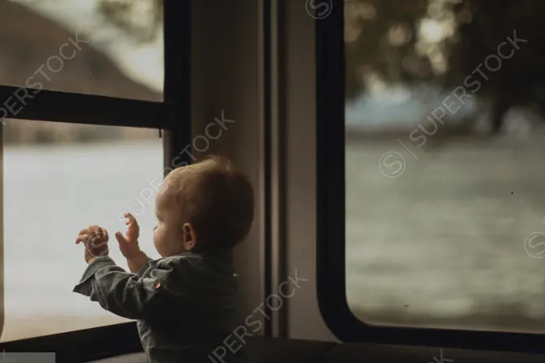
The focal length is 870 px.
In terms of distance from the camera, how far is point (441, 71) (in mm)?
2565

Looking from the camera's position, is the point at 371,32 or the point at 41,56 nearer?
the point at 41,56

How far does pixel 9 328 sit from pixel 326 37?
4.26 ft

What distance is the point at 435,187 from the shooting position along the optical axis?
2599mm

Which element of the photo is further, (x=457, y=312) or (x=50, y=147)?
(x=457, y=312)

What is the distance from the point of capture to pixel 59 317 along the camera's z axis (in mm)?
2163

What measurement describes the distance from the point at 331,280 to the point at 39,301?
3.09 ft

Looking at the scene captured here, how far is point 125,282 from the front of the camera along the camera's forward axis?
1.88 metres

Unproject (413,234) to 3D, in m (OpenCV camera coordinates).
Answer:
(0.42, 0.16, 2.64)

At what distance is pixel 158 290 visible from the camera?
189 centimetres

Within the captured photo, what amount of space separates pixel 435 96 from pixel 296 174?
0.48 m

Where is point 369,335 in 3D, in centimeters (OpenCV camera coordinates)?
(29, 46, 260)

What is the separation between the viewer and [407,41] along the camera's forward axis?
262 centimetres

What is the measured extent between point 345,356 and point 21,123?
1.02 meters

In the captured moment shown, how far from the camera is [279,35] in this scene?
107 inches

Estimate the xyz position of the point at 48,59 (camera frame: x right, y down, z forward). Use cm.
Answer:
(-56, -31, 215)

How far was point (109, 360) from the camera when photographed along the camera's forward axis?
2.07 meters

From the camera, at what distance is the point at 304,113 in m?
2.69

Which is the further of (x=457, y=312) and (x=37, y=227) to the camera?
(x=457, y=312)

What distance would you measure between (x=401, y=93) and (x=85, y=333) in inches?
45.8

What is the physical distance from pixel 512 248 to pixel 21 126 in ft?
4.55
